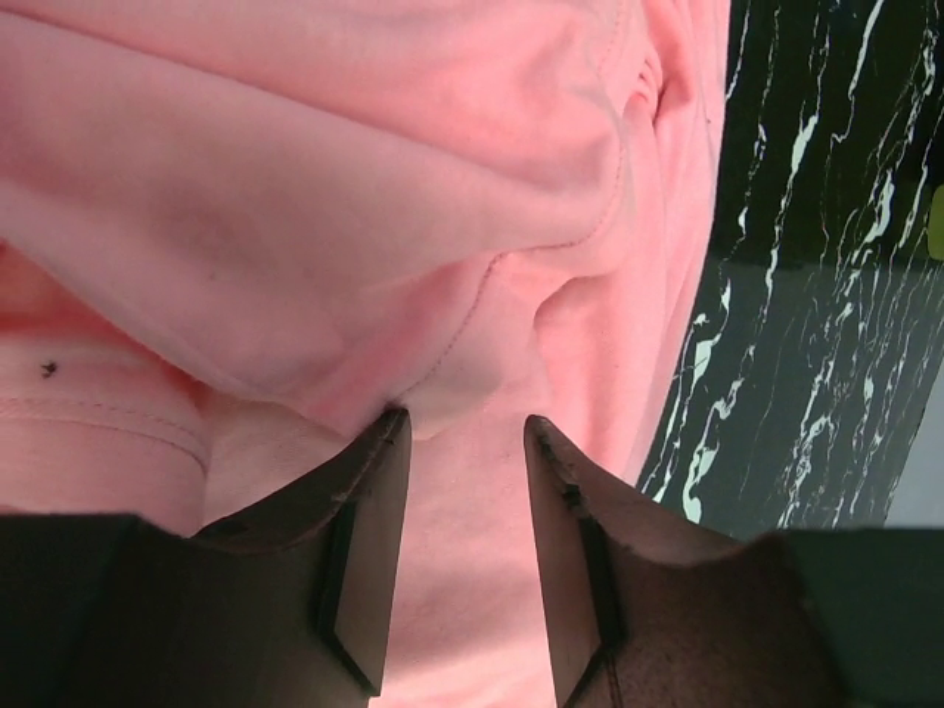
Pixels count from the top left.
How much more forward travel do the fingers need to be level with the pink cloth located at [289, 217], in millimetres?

6 millimetres along the approach axis.

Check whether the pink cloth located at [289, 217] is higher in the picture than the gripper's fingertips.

Yes.

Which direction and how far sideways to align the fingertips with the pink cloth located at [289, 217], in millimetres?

Looks like 32 millimetres left.

